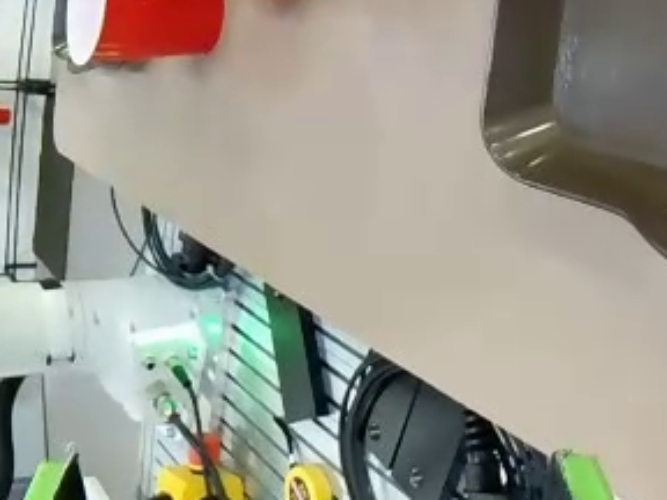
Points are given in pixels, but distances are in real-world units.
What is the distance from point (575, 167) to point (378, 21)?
0.611 ft

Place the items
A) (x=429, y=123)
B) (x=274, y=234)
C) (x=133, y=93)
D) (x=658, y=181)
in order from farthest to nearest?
(x=133, y=93), (x=274, y=234), (x=429, y=123), (x=658, y=181)

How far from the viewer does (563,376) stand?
0.369 m

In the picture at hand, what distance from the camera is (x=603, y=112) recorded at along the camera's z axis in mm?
348

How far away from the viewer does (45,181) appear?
4289 mm

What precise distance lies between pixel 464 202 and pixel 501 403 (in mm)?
104

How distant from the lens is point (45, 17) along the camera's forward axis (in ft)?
13.297

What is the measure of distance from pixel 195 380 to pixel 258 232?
16.70 inches

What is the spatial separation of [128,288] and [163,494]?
250mm

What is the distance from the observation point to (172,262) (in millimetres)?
994

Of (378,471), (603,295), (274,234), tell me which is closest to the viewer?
(603,295)

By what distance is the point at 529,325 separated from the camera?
1.272ft

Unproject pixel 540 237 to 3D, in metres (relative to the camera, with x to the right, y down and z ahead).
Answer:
(0.096, -0.006, 0.382)

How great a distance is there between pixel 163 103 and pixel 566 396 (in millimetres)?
518

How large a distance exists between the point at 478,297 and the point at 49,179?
165.66 inches

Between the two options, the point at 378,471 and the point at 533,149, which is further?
the point at 378,471

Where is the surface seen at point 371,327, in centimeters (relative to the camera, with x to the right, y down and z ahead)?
(2.3, 4.6, 49.4)

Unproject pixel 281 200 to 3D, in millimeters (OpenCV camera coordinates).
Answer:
(-36, -35, 584)

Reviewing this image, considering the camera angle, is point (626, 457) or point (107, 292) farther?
point (107, 292)

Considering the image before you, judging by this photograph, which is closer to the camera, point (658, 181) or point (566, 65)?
point (658, 181)

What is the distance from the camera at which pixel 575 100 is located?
0.359 m

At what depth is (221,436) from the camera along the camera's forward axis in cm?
98.3

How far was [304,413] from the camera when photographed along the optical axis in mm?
808
